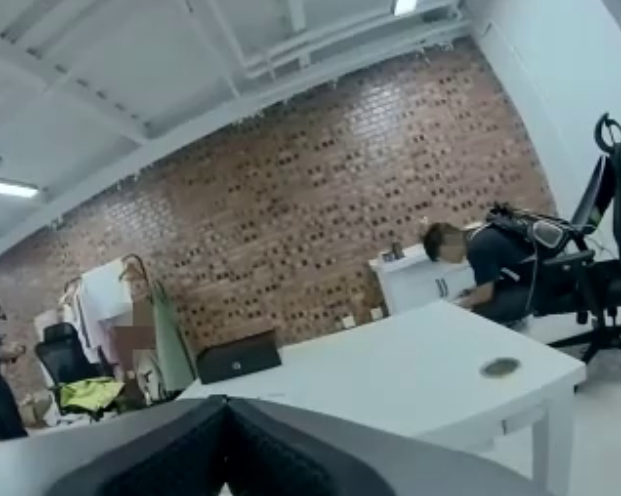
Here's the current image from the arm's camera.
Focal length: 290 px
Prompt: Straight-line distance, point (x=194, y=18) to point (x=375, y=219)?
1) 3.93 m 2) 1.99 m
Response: 2) 1.99 m

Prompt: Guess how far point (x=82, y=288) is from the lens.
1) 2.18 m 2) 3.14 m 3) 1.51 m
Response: 1) 2.18 m

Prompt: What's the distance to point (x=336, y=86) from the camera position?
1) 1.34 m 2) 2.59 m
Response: 2) 2.59 m

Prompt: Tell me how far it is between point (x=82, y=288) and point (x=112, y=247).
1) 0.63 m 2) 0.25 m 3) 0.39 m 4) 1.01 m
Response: 1) 0.63 m

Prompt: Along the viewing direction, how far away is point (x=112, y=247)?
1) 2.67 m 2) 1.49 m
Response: 1) 2.67 m

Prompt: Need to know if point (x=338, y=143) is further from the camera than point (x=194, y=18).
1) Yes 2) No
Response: 1) Yes

